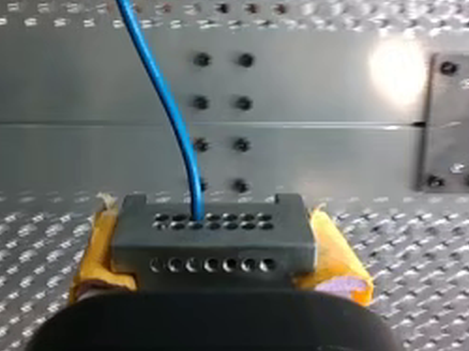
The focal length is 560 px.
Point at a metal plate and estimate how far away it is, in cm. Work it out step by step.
Location: (464, 124)
Opposite edges: (451, 191), (468, 56)
Size in the image = √((468 - 451)² + (191 - 56)²) = 136 px
Physical size ≈ 9.7 cm
Distance from the camera = focal length · physical size / size in the image = 560 · 9.7 / 136 = 39.9 cm
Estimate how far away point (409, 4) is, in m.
0.39
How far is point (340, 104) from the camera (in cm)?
40.1
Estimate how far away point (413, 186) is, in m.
0.41
